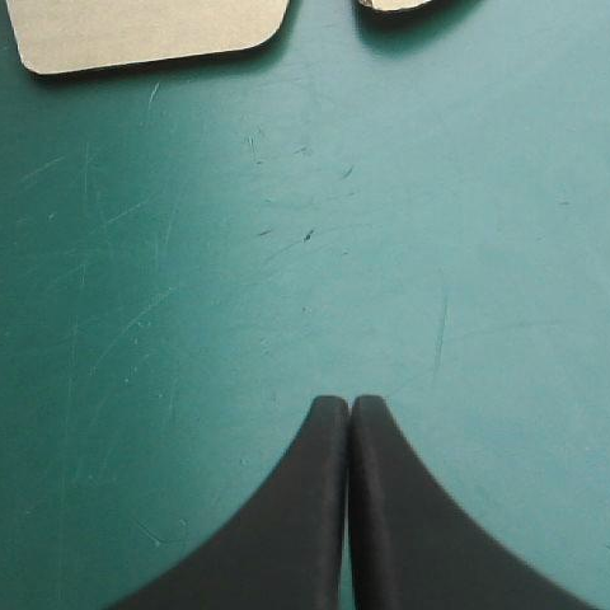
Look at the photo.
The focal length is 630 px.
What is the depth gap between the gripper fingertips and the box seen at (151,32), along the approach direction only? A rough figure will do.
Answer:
21 centimeters
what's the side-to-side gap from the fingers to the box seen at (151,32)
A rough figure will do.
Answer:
9 centimeters left
